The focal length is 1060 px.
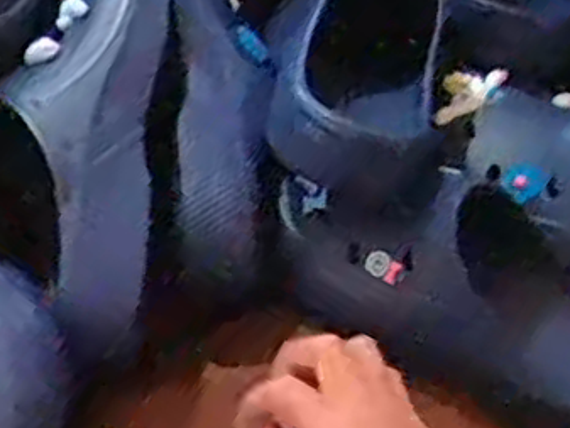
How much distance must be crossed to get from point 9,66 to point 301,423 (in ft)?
0.818

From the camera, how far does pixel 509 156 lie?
667 mm

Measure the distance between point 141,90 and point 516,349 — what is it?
0.808ft

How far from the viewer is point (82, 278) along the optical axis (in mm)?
551

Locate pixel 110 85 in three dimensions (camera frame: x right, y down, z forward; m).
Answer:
(-0.092, -0.068, 0.561)

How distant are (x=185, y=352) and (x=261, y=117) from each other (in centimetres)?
13.7

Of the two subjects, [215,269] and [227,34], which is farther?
[227,34]

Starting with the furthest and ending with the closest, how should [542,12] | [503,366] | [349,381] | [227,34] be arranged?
[542,12] → [227,34] → [503,366] → [349,381]

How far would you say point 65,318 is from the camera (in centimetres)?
54.7

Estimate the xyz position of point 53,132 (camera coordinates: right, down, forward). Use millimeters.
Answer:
(-119, -42, 547)

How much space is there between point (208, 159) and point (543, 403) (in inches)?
9.00

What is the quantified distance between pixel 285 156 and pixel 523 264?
146mm

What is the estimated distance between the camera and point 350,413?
0.498m

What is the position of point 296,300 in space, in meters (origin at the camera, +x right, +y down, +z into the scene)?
(0.007, 0.048, 0.586)

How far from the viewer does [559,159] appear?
0.648m

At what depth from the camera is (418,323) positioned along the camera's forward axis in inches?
22.68

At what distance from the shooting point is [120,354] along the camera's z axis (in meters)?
0.556

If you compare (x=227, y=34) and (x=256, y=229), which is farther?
(x=227, y=34)

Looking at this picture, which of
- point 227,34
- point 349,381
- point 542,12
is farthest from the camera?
point 542,12

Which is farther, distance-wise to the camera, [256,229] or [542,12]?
[542,12]

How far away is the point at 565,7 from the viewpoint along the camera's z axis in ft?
2.358

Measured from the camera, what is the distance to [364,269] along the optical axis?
1.903 feet

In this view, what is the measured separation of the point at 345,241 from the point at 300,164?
7.0cm
